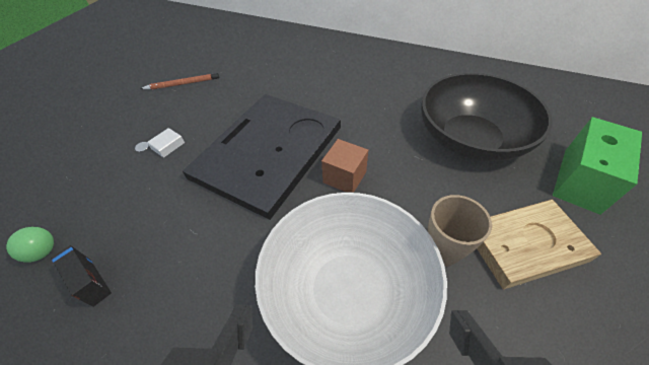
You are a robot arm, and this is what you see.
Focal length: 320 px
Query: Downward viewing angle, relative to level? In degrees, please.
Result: 52°.
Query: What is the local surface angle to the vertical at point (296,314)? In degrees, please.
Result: 46°.
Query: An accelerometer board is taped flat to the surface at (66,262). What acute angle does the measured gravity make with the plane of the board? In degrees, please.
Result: 90°.
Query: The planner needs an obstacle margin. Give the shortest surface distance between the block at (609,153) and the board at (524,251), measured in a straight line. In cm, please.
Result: 3 cm.
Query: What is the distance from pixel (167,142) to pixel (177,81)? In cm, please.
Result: 17 cm.
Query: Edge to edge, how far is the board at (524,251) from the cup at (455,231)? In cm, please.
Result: 2 cm.
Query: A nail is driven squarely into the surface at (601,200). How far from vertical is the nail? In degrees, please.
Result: 90°.
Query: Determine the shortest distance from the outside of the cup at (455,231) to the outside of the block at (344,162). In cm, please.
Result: 10 cm.
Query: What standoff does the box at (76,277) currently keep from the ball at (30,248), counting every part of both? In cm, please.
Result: 4 cm.
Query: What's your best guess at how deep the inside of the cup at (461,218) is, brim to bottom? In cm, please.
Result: 7 cm.
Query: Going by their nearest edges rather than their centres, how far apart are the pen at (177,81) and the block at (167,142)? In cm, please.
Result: 13 cm.
